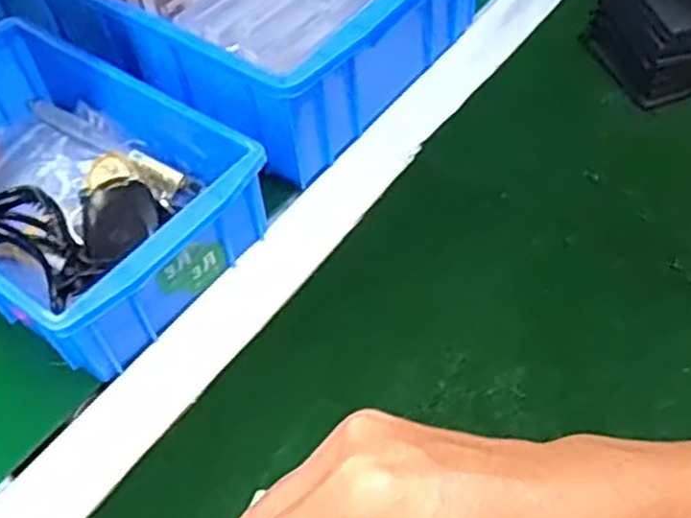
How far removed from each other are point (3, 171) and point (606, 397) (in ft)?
1.171

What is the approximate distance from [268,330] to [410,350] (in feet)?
0.241

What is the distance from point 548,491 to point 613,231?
0.766 feet

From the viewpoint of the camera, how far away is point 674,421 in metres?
0.343

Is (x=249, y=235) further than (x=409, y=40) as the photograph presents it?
No

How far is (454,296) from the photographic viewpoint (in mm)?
404

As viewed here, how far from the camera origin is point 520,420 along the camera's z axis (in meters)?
0.353

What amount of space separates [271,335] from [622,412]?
0.179 metres

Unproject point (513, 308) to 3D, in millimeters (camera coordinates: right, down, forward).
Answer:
(90, 27, 394)

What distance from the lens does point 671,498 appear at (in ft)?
0.741

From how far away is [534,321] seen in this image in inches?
15.24

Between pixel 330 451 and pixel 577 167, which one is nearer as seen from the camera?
pixel 330 451

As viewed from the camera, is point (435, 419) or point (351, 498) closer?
point (351, 498)

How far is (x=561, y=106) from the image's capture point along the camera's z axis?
489mm

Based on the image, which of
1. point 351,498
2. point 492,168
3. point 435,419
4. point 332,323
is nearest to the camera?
point 351,498

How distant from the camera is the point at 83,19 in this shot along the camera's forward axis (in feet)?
1.574

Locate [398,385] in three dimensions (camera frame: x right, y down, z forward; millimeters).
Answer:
(27, 63, 371)

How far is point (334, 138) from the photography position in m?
0.455

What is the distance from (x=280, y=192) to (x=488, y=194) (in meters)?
0.123

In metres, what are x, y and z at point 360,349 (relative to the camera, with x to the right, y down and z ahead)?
(0.009, 0.047, 0.388)

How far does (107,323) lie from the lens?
360 millimetres

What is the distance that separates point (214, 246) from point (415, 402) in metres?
0.132

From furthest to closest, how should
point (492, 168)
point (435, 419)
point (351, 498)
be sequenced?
point (492, 168) → point (435, 419) → point (351, 498)
